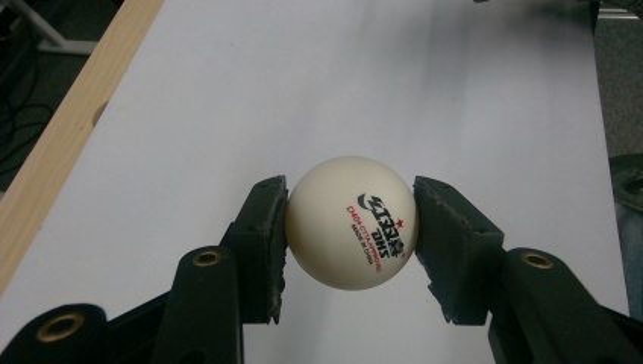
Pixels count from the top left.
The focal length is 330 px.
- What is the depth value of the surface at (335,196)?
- 7 cm.
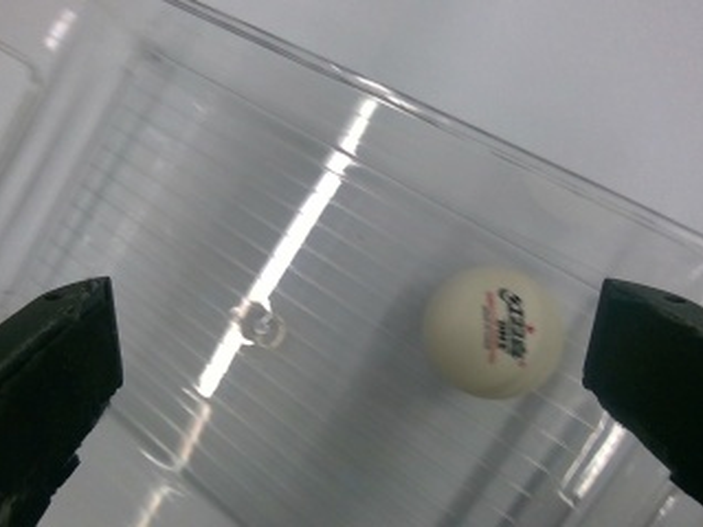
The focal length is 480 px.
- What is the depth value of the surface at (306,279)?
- 19 cm.
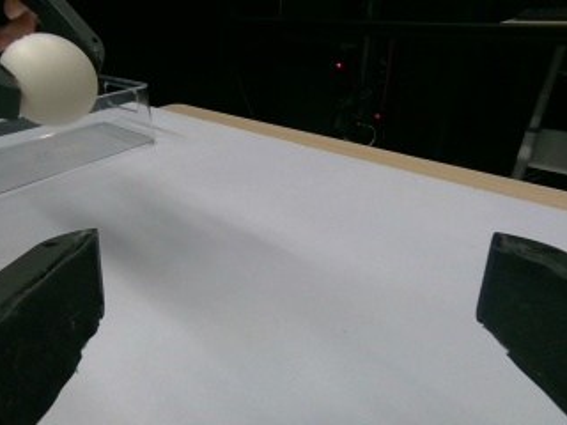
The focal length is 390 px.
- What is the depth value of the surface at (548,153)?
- 150 cm.
